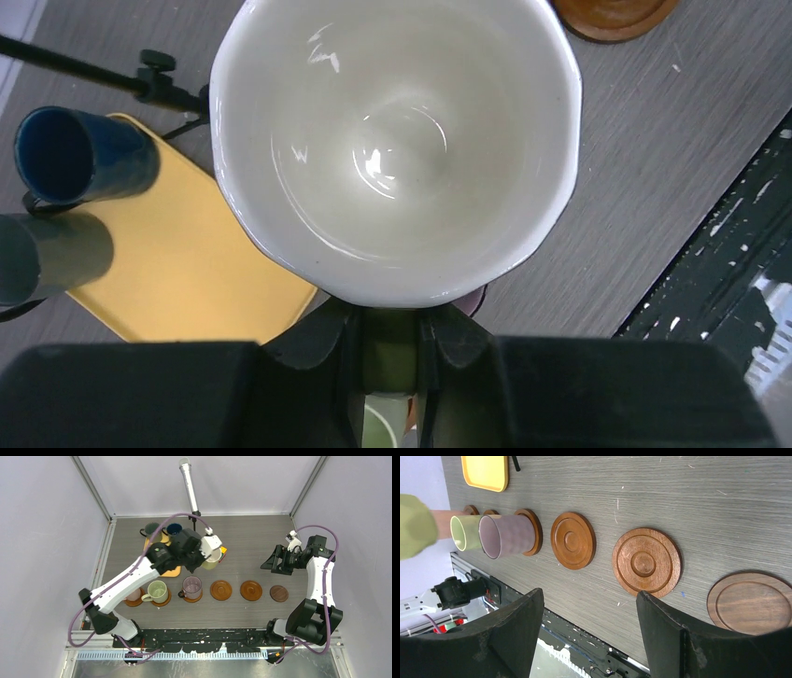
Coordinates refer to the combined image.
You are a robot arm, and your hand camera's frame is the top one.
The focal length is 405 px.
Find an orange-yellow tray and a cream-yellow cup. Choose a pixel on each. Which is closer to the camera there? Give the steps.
Orange-yellow tray: pixel (187, 261), depth: about 45.0 cm
Cream-yellow cup: pixel (392, 140), depth: about 10.7 cm
Comparison: 10.7 < 45.0
Answer: cream-yellow cup
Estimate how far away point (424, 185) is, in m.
0.106
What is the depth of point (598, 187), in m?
0.372
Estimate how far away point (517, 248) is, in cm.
9.3
